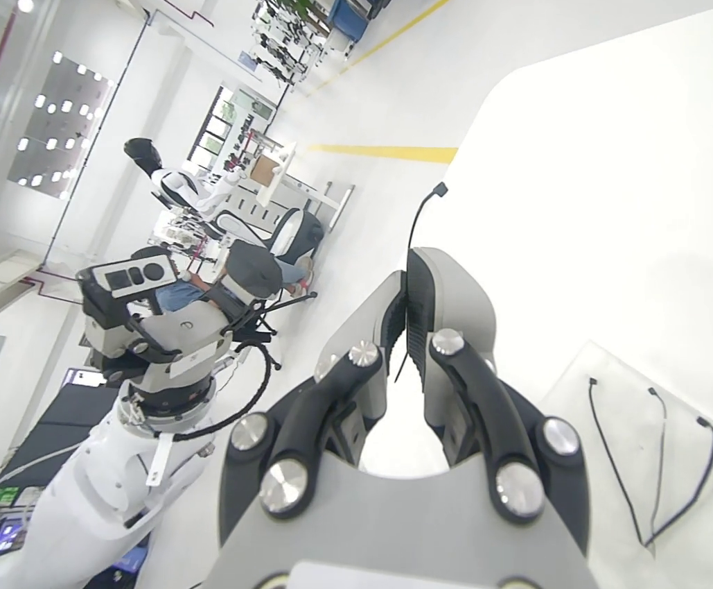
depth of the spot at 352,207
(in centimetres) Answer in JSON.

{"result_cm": 255.2}

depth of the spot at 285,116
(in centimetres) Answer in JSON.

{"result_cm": 602.8}

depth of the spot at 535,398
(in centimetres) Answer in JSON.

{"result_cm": 25.4}

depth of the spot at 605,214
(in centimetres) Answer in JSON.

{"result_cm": 24.1}

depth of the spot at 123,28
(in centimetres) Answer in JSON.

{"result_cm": 551.4}

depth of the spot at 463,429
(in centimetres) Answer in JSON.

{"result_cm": 7.8}

